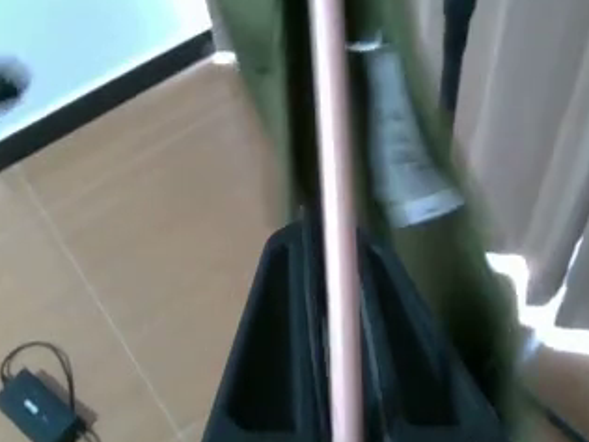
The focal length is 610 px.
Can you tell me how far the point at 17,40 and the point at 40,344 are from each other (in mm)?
896

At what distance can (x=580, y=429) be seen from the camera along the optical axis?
42.35 inches

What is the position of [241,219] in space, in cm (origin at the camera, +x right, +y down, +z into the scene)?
(-13.4, -0.3, 152.6)

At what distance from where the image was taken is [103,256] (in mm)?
1541

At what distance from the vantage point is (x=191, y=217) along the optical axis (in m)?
1.564

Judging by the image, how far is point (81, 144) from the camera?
5.982 ft

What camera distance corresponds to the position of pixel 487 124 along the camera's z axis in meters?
1.090

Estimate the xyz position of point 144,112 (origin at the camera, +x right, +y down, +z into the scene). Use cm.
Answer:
(-45.6, -32.6, 185.1)

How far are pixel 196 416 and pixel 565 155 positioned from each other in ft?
2.799

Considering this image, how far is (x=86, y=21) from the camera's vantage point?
1857mm

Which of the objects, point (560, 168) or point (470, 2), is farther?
point (560, 168)

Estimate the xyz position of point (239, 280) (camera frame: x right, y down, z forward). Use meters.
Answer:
(-0.130, 0.142, 1.419)

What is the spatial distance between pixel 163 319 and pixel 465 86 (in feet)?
2.698

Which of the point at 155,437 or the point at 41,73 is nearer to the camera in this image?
the point at 155,437

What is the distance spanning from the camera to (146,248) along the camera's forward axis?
152.6cm

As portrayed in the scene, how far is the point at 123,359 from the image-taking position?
1345mm

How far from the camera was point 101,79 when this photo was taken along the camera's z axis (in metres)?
1.958

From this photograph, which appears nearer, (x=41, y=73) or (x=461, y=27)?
(x=461, y=27)

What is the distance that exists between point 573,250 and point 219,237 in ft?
2.622

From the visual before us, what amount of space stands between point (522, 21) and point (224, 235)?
0.857 meters

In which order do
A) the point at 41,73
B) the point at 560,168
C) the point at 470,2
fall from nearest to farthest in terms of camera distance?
the point at 470,2 → the point at 560,168 → the point at 41,73

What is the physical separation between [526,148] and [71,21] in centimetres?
139.9

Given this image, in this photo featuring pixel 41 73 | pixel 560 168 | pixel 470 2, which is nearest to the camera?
pixel 470 2
